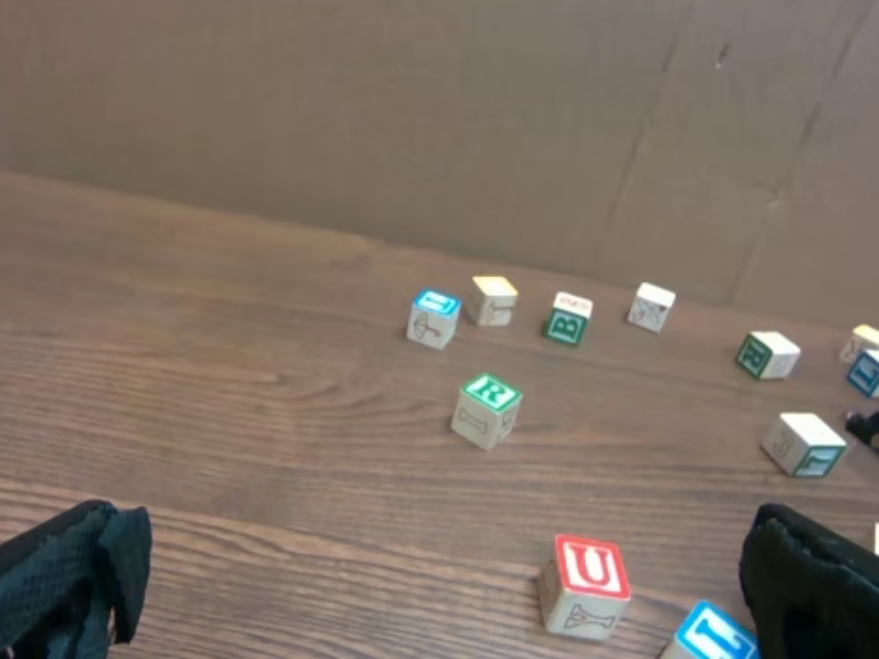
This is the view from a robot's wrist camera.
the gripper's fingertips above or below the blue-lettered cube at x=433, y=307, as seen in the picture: below
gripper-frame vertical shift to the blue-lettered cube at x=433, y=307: down 4.6 inches
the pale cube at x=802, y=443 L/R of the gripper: right
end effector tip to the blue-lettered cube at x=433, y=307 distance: 14.1 inches
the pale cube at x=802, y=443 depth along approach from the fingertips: 9.7 inches
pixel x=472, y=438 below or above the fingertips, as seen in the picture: above
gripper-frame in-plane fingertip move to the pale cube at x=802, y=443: right 9.7 inches and down 6.7 inches
